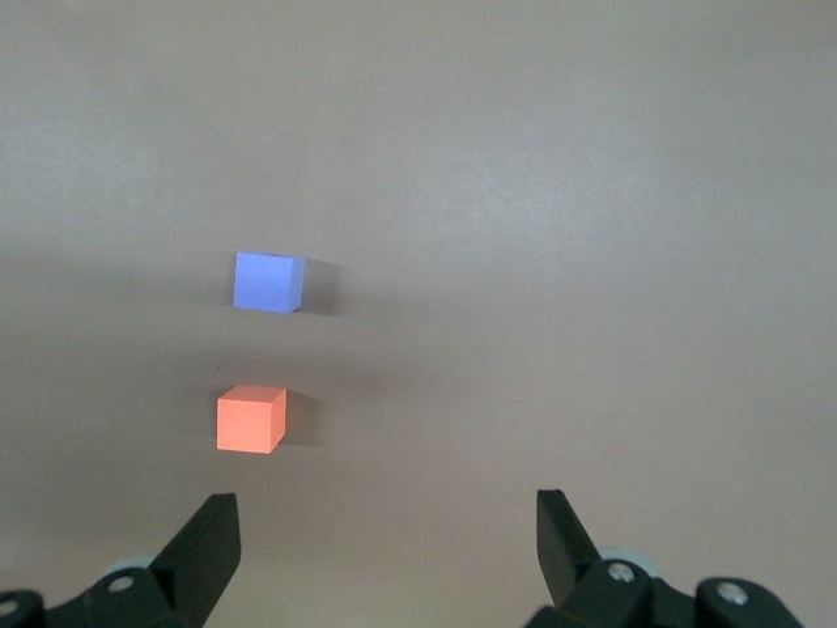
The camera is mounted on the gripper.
Q: In the image, does the orange block near (251, 411) appear up or down from the blue block near (268, 280)?
A: down
Q: Would the orange block near (251, 411) be too wide for fingers opened to 97mm? Write 1 for yes and 0 for no.
A: 0
Q: Move the blue block near (268, 280), not the camera: which way, horizontally, gets it centred in the image?
A: right
Q: Please say which way the orange block near (251, 411) must be moved horizontally for it to be centred in this photo.
A: right
